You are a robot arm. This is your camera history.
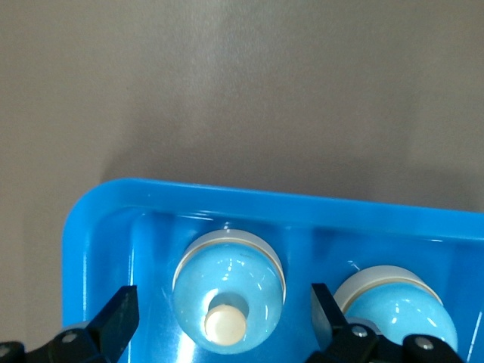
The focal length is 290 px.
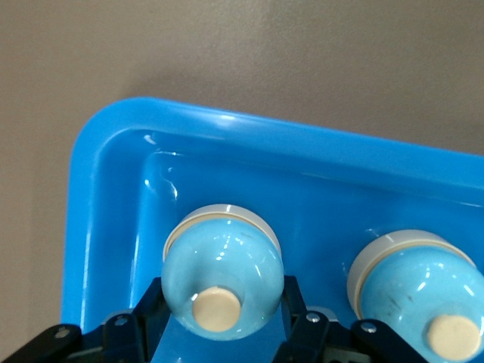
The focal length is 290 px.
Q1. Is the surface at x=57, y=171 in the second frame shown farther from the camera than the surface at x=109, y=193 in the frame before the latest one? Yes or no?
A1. Yes.

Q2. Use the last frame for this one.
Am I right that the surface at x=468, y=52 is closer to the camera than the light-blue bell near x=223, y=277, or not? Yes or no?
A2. No.

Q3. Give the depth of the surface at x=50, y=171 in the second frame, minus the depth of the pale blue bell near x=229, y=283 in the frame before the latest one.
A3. 1.3 in.

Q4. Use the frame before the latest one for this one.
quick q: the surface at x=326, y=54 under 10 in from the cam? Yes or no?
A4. Yes.

